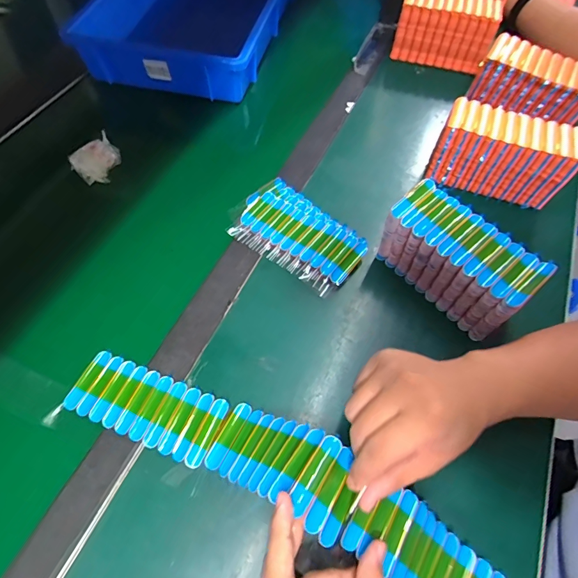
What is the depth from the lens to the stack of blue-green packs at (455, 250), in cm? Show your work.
Edge pixels: (396, 202), (520, 309)
Actual size parallel to the image plane ≈ 17.8 cm
Apparent size = √((520 - 396)² + (309 - 202)²) = 164 px
Focal length ≈ 380 px
Distance = focal length × actual size / apparent size = 380 × 17.8 / 164 = 41.2 cm
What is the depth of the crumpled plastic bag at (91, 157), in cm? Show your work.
Edge pixels: (79, 176), (116, 147)
Actual size parallel to the image plane ≈ 6.4 cm
Apparent size = √((116 - 79)² + (176 - 147)²) = 47 px
Distance = focal length × actual size / apparent size = 380 × 6.4 / 47 = 51.7 cm
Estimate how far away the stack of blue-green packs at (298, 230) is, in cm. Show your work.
Edge pixels: (245, 200), (350, 275)
Actual size parallel to the image plane ≈ 15.9 cm
Apparent size = √((350 - 245)² + (275 - 200)²) = 129 px
Distance = focal length × actual size / apparent size = 380 × 15.9 / 129 = 46.8 cm
